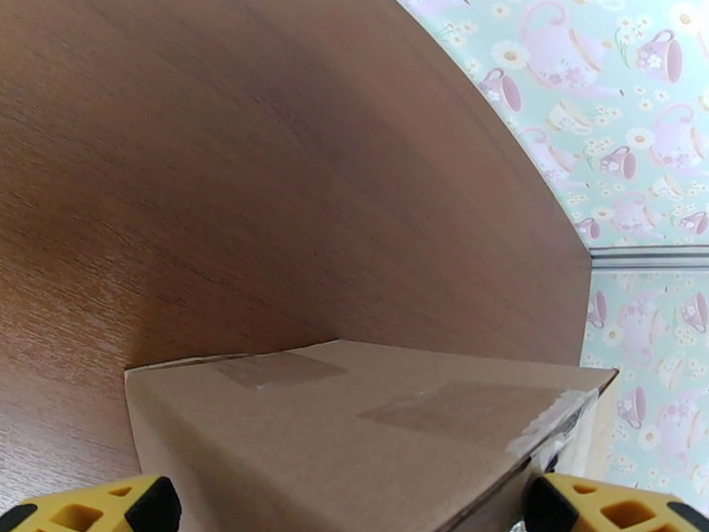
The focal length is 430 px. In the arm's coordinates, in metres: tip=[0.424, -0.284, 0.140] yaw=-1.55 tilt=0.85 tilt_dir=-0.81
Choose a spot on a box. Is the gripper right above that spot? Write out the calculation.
Box: at (341, 462)
Going straight down, the gripper lands at: (364, 498)
Offset right in the image ~ -0.008 m
Offset up in the image ~ 0.011 m
Image right, in the arm's axes = (cos(yaw), sin(yaw)) = (cos(-1.55), sin(-1.55)) = (0.021, -1.000)
Image up, in the arm's axes = (-sin(yaw), cos(yaw)) = (1.000, 0.021)
Move = offset right * image right + offset up * image up = -0.008 * (0.021, -1.000) + 0.011 * (1.000, 0.021) = (0.011, 0.008) m
New position = tip + move = (0.424, -0.284) + (0.011, 0.008) = (0.435, -0.276) m
Length of the move = sqrt(0.011**2 + 0.008**2) = 0.014 m
Lined up (within 0.02 m)? 0.014 < 0.02, so yes
